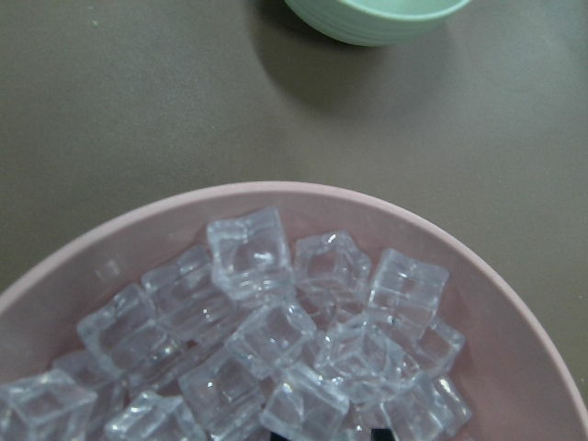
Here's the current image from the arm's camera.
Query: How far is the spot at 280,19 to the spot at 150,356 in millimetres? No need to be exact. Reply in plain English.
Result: 207 millimetres
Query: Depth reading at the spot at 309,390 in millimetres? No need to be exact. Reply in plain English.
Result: The camera is 149 millimetres from the spot at 309,390.
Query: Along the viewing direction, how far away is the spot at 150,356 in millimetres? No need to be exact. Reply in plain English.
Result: Approximately 146 millimetres.
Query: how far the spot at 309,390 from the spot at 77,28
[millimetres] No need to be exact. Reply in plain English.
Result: roughly 218 millimetres
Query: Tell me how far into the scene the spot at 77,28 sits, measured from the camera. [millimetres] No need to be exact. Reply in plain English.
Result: I'd say 227 millimetres.
